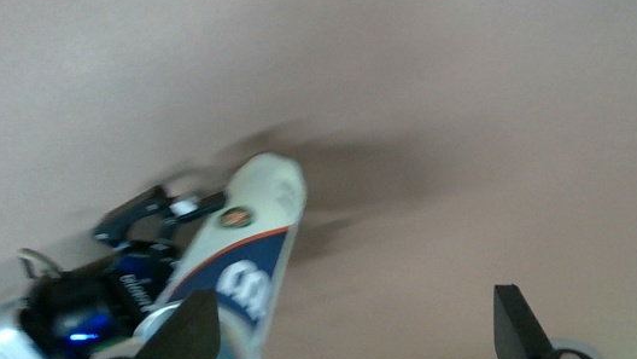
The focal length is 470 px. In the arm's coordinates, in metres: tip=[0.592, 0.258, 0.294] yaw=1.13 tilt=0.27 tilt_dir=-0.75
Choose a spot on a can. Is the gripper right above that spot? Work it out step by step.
Can: pixel (234, 272)
Going straight down, the gripper lands at: (398, 73)
Error right in the picture ≈ -0.102 m
Error up in the picture ≈ -0.091 m
Picture right, in the arm's axes = (cos(yaw), sin(yaw)) = (cos(1.13), sin(1.13)) = (0.427, 0.904)
Picture up, in the arm's axes = (-sin(yaw), cos(yaw)) = (-0.904, 0.427)
Move = error right * picture right + error up * picture up = -0.102 * (0.427, 0.904) + (-0.091) * (-0.904, 0.427) = (0.039, -0.131) m
Target = tip + move = (0.592, 0.258) + (0.039, -0.131) = (0.631, 0.127) m
Distance to move = sqrt(0.039^2 + (-0.131)^2) = 0.137 m
Lined up (within 0.02 m)? 0.137 >= 0.02, so no
